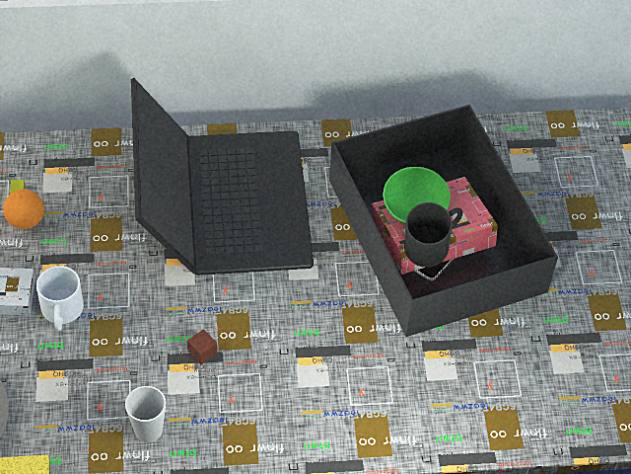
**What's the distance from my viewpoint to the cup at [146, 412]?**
9 feet

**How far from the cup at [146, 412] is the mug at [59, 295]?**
1 foot

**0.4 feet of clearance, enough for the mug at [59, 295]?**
yep

